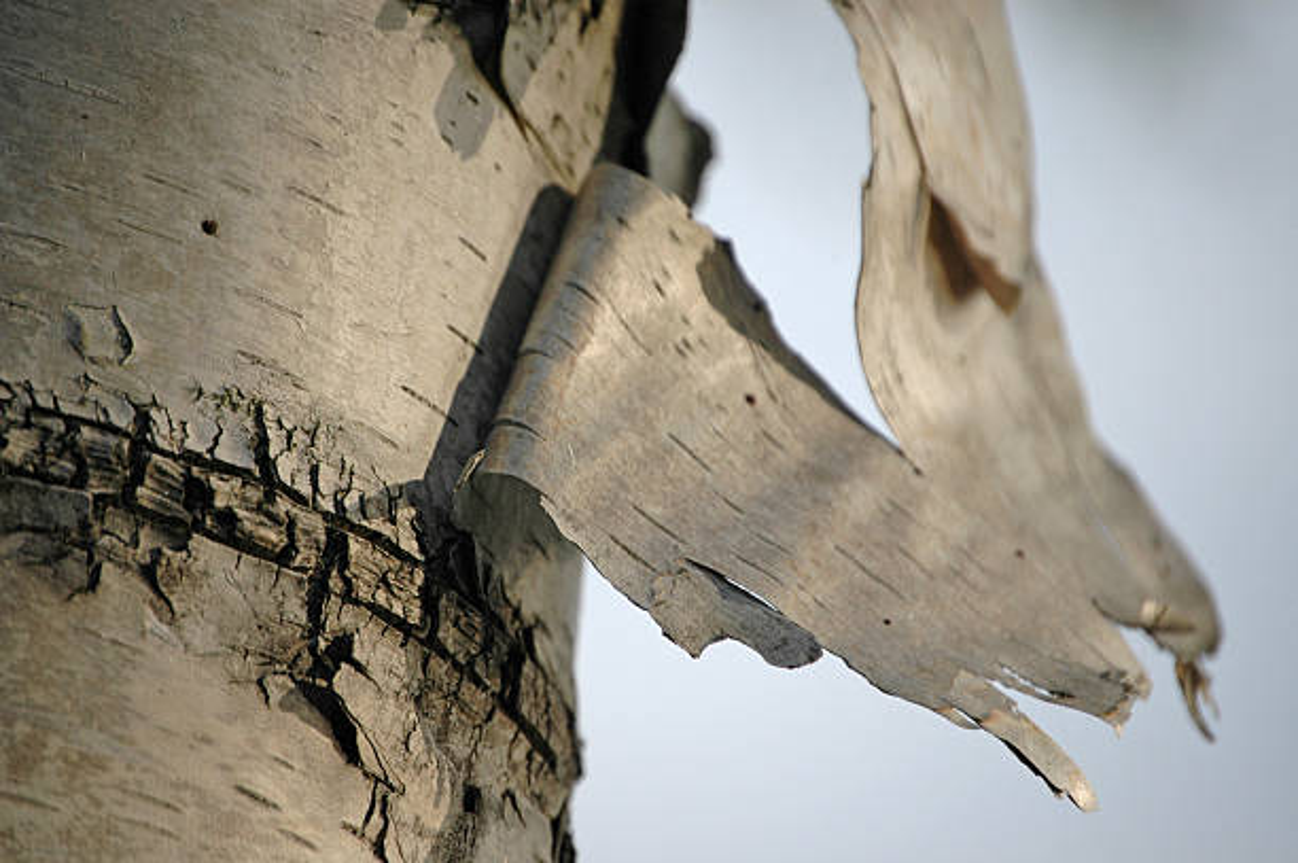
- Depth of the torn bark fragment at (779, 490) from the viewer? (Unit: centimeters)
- It's about 29.8 centimetres away.
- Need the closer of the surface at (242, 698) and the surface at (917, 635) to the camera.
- The surface at (242, 698) is closer.
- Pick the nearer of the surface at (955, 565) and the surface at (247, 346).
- It's the surface at (247, 346).
